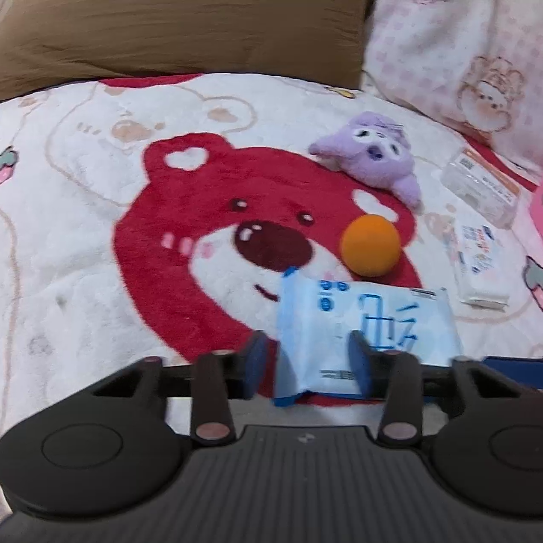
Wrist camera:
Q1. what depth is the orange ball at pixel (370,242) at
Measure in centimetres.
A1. 20.1 centimetres.

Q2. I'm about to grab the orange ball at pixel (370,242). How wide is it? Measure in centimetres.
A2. 4.1 centimetres.

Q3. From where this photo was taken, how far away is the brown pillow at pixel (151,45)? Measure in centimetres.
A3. 29.6 centimetres.

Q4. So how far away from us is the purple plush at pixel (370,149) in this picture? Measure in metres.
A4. 0.265 metres.

